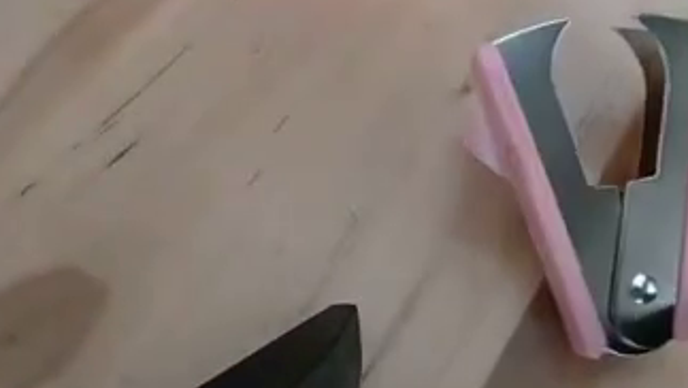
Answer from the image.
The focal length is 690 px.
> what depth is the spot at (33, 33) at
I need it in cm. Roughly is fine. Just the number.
14
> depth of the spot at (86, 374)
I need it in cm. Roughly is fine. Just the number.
12
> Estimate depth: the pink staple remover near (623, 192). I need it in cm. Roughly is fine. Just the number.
11
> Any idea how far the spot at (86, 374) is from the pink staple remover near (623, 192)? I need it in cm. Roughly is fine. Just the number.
9
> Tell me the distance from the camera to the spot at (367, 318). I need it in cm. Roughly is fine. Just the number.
12
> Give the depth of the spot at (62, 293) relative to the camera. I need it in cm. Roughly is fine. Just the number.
12
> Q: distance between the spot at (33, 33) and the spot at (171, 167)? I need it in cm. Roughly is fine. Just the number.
4
